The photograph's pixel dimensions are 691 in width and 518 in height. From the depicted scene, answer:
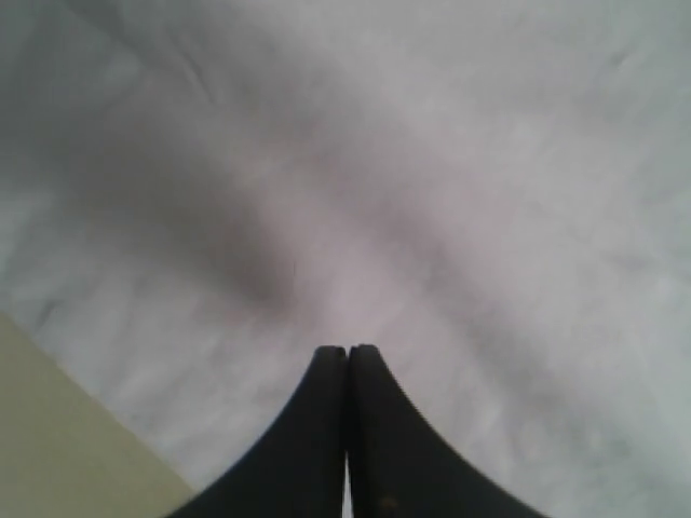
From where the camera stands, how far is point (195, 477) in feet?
0.50

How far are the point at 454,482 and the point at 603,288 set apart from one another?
82 mm

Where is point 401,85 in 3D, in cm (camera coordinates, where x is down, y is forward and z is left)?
(-3.7, 12.9, -1.4)

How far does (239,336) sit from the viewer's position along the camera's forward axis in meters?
0.15

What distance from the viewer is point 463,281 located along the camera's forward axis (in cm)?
13.5

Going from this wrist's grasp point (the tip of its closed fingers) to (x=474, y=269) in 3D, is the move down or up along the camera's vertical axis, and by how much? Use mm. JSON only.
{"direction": "up", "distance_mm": 26}

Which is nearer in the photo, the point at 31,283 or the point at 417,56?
the point at 417,56

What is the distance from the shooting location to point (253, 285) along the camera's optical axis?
0.15 m

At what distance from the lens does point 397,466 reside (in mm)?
72

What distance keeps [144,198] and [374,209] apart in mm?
65

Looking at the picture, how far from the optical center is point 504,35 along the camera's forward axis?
124mm

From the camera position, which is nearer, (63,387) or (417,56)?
(417,56)

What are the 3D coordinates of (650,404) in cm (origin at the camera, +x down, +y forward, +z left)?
(4.1, 13.3, -7.6)

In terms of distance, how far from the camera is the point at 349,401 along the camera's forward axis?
0.10 m

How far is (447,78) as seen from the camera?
0.417 ft

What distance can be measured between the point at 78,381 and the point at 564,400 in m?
0.14

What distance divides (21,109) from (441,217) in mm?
123

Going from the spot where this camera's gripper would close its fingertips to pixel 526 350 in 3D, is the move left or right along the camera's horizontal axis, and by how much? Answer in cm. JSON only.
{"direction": "right", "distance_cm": 4.5}

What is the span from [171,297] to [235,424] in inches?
1.58

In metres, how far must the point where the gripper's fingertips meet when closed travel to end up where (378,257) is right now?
0.04

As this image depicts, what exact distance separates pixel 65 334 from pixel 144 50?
3.37 inches

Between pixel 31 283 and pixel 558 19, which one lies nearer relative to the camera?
pixel 558 19

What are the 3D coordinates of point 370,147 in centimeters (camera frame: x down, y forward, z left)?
(-2.3, 13.3, -0.7)

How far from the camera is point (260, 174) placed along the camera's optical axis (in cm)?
14.1

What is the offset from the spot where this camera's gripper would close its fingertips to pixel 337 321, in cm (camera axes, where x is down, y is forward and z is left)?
(-1.2, 2.3, 0.3)
